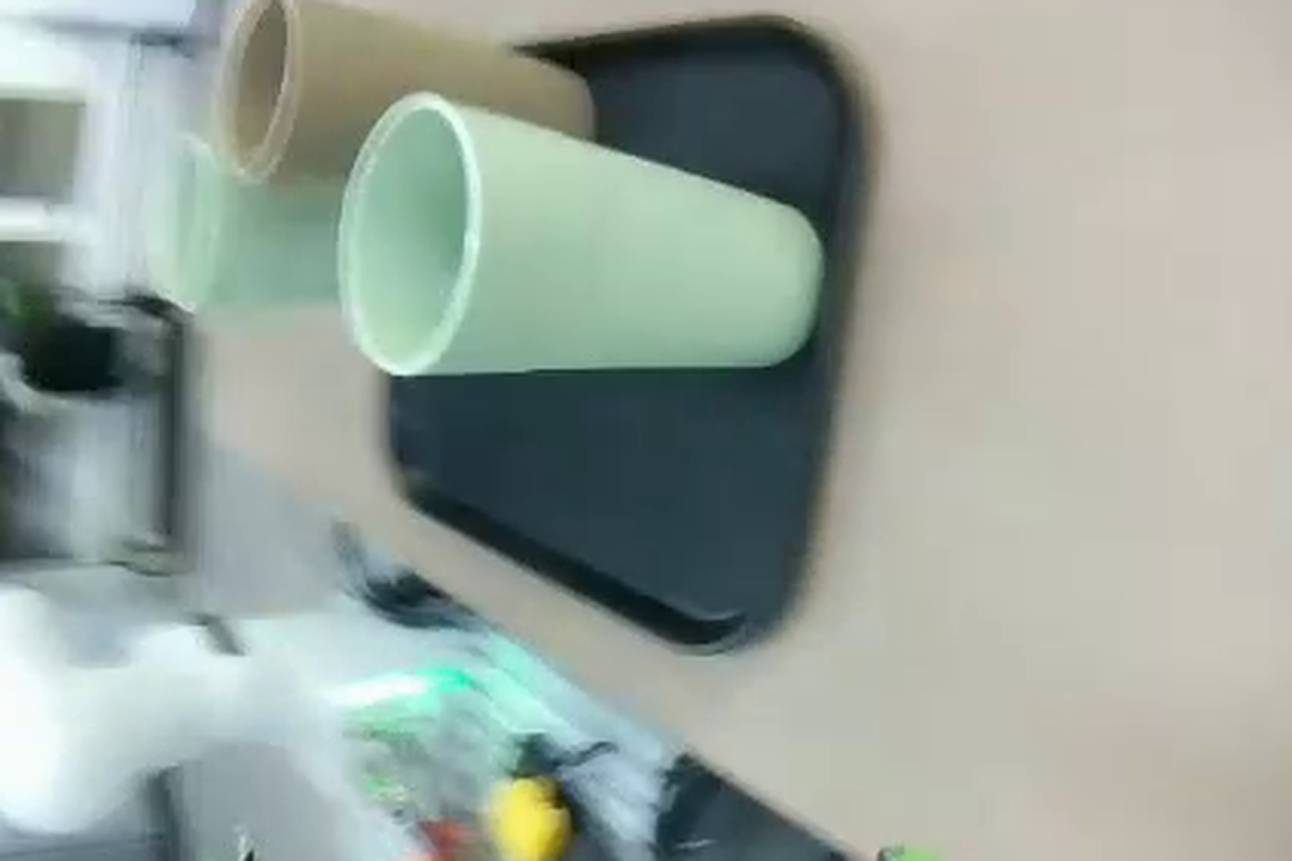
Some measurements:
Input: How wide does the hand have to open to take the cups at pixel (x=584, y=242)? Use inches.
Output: 2.9 in.
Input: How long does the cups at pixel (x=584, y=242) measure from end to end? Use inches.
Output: 6.9 in.
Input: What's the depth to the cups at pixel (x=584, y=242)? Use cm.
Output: 32.0 cm.
